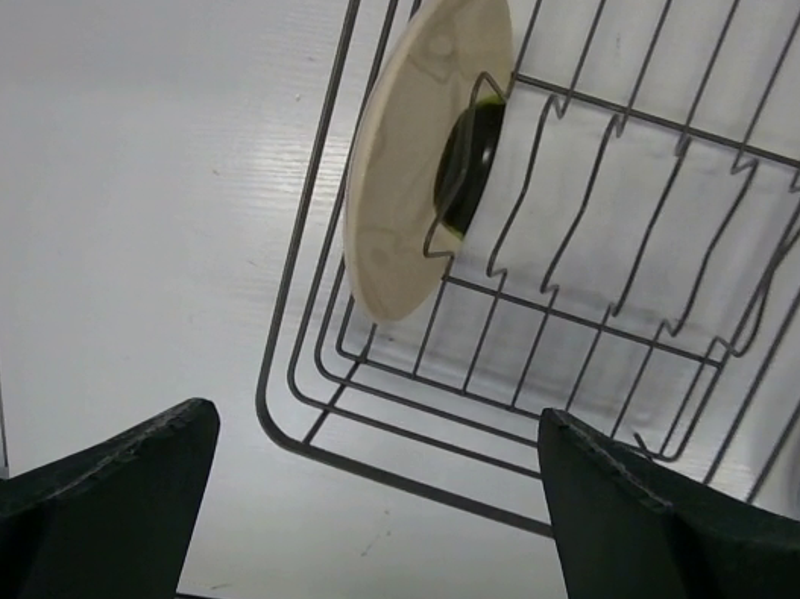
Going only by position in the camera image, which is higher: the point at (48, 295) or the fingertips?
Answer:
the point at (48, 295)
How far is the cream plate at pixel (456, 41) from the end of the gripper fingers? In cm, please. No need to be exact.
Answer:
~17 cm
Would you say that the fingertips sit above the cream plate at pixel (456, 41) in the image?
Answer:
no
